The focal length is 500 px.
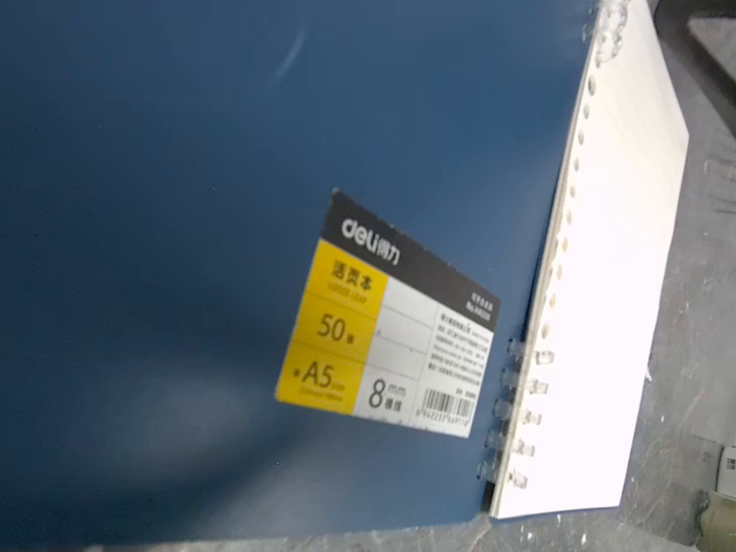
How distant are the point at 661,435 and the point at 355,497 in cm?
28.2

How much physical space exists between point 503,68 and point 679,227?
21.6cm

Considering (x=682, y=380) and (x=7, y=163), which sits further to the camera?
(x=682, y=380)

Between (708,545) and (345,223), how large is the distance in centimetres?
50.4

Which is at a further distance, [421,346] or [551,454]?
[551,454]

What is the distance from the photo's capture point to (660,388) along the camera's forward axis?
295 mm

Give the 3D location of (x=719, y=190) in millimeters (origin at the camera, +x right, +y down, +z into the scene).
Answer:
(273, -63, 365)

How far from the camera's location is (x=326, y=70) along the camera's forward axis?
0.343ft

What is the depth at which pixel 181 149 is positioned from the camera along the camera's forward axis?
0.284ft

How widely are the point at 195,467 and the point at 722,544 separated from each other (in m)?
0.510

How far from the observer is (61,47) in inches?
2.98

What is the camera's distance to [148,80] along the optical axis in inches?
3.27

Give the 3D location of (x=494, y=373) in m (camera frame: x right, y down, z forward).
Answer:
(0.041, 0.029, 0.155)

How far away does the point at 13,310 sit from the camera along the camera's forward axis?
0.073 metres

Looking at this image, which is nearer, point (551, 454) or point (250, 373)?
point (250, 373)

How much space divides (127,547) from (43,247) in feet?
0.149

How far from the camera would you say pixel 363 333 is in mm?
114

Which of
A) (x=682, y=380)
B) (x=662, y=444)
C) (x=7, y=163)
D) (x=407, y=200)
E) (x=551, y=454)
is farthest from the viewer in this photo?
(x=682, y=380)

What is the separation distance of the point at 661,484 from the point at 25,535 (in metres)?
0.369

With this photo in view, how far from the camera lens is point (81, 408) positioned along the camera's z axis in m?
0.078

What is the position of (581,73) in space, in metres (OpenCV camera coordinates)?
(0.079, -0.069, 0.183)

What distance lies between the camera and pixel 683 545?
1.276 ft

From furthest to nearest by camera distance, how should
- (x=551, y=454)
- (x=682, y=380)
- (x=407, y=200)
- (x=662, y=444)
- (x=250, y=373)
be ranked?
(x=682, y=380)
(x=662, y=444)
(x=551, y=454)
(x=407, y=200)
(x=250, y=373)
